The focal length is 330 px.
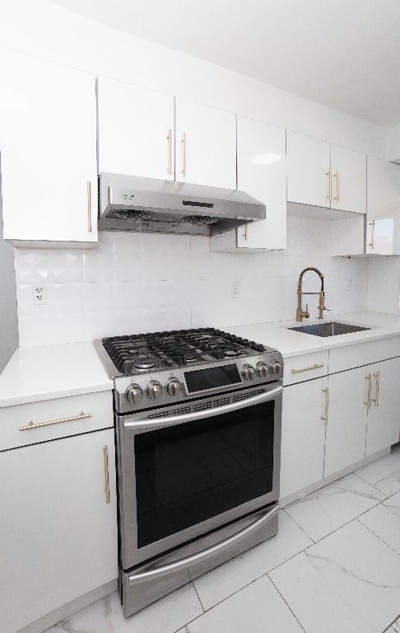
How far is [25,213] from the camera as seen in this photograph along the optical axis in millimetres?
1337

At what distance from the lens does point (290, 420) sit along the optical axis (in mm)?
1728

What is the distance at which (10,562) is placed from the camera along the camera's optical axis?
110 centimetres

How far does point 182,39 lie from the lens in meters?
1.57

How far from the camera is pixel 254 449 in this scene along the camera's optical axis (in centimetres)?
153

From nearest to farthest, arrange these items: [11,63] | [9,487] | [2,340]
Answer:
[9,487] → [11,63] → [2,340]

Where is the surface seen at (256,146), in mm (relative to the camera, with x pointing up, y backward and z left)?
(979, -1875, -325)

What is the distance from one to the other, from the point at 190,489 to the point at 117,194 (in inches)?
49.0

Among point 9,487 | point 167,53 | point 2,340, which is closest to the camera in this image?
point 9,487

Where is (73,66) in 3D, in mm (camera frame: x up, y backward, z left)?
(1070, -1395, 541)

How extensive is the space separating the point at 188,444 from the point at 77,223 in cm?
105

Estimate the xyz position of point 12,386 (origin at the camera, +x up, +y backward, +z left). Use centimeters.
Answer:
(-24, -112, 65)

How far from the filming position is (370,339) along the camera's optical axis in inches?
79.7

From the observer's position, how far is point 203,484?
1.39 metres

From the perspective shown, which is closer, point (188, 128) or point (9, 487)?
point (9, 487)

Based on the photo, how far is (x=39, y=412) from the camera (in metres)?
1.09

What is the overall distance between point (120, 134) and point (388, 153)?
2.20 m

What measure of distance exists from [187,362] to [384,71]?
202 centimetres

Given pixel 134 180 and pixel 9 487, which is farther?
pixel 134 180

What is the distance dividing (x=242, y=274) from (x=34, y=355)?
141 centimetres

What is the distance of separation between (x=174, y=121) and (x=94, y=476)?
1.63 m

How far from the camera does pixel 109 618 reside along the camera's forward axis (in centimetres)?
124

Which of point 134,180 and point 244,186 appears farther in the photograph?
point 244,186
